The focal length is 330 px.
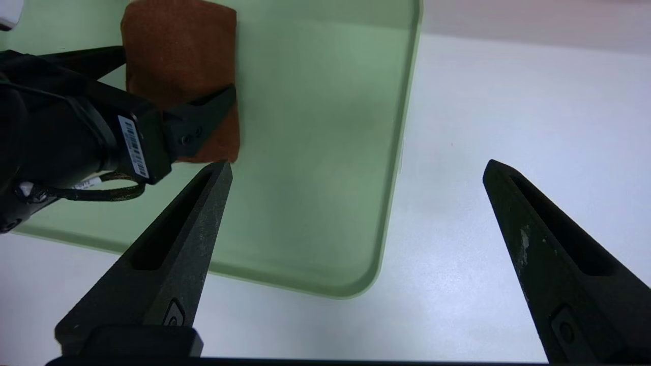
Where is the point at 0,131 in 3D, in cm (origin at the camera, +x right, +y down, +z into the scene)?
(-13.9, -2.3, 13.9)

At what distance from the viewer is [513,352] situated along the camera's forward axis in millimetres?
271

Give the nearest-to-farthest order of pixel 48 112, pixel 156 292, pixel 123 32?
pixel 156 292, pixel 48 112, pixel 123 32

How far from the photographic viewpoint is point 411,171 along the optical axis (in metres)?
0.276

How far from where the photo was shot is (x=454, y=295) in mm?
275

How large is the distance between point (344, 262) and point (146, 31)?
0.235 metres

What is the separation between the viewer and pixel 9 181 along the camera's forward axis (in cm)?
14.5

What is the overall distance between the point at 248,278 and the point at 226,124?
5.41 inches

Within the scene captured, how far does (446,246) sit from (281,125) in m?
0.173

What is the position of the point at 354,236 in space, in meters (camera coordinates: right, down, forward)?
(0.022, 0.044, 0.282)

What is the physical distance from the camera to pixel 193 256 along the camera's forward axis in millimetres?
85

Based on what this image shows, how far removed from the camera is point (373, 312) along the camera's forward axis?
0.284 metres

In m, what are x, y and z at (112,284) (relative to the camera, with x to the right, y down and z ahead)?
(-0.044, 0.021, 0.067)

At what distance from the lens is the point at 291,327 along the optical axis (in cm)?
29.4

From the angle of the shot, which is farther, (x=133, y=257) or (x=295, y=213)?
(x=295, y=213)

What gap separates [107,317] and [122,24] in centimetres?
26.2

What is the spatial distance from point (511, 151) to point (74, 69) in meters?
0.331

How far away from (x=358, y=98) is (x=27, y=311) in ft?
1.262

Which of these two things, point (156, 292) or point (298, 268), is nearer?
point (156, 292)

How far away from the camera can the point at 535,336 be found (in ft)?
0.881

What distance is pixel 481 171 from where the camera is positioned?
269 mm

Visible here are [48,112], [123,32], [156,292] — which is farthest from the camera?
[123,32]
